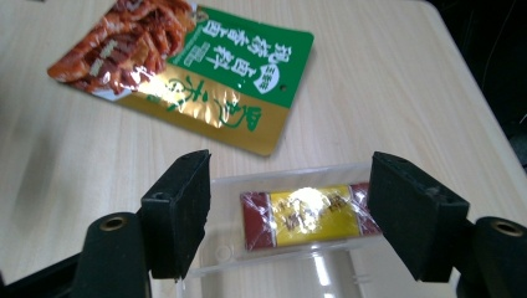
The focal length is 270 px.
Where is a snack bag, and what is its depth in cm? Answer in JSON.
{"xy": [200, 66], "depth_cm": 27.5}
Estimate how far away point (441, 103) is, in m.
0.320
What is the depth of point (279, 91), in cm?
27.9
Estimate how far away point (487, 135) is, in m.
0.308
